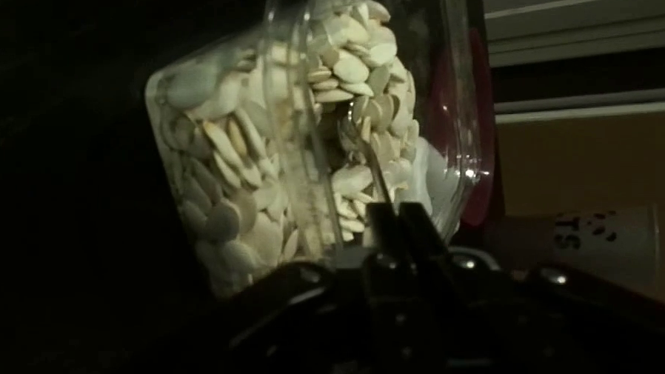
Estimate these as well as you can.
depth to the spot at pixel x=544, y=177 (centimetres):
122
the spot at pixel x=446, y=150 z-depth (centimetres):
47
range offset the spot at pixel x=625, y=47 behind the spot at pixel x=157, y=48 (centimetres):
197
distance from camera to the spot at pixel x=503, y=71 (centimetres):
237
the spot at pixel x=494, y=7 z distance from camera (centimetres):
214
